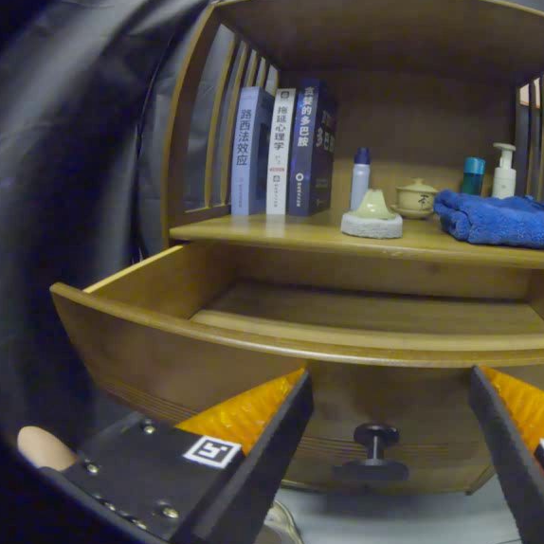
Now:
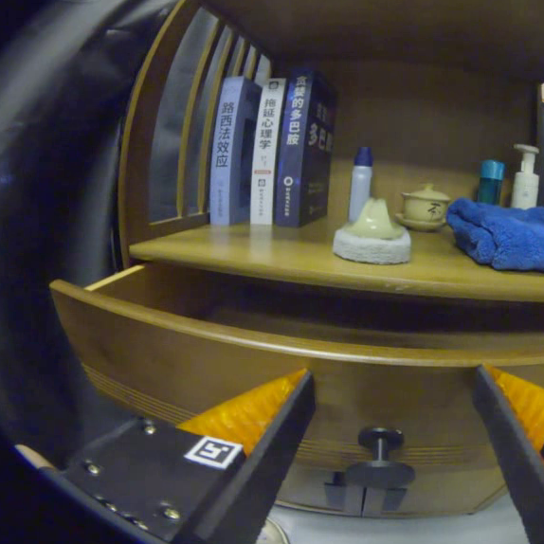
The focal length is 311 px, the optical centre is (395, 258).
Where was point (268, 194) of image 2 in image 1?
[282, 188]
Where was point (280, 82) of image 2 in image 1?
[290, 92]
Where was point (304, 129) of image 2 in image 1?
[312, 133]
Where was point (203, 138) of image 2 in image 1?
[225, 140]
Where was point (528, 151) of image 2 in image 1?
[506, 148]
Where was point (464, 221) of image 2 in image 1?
[447, 207]
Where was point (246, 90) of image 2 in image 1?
[261, 98]
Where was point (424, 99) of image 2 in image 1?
[414, 105]
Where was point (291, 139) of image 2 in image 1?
[301, 142]
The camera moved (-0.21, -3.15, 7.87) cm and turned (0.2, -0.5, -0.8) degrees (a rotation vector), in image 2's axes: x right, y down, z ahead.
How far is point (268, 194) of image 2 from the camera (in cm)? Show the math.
Same point in image 1: (282, 188)
Lens distortion: too large to triangulate
Depth by eye ≈ 41.6 cm
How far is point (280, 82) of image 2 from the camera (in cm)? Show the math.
Same point in image 1: (290, 92)
Lens distortion: too large to triangulate
Depth by eye ≈ 36.8 cm
